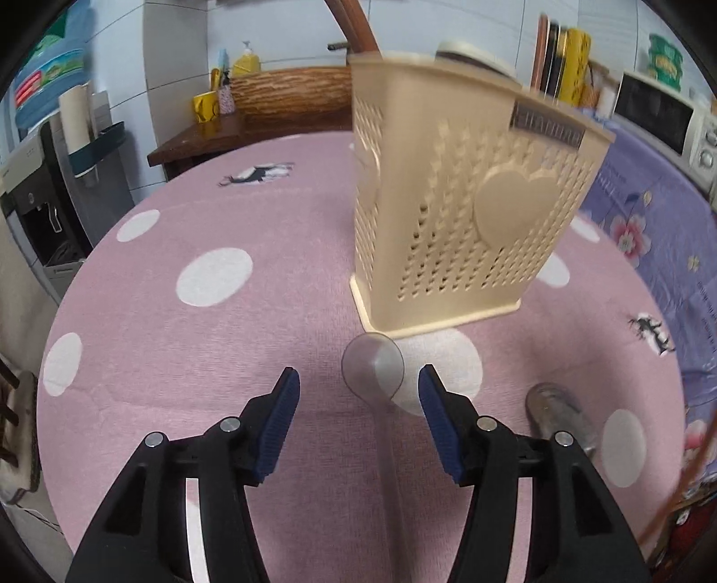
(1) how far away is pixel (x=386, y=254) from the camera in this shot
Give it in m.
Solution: Approx. 0.123 metres
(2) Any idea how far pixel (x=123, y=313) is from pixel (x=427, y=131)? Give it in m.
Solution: Approx. 0.251 metres
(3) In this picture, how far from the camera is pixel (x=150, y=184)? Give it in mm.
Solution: Approx. 594 millimetres
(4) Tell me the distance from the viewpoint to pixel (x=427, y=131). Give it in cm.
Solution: Approx. 7.5 centimetres
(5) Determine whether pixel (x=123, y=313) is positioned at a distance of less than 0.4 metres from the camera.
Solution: Yep
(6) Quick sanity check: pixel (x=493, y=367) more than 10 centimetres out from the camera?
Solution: Yep
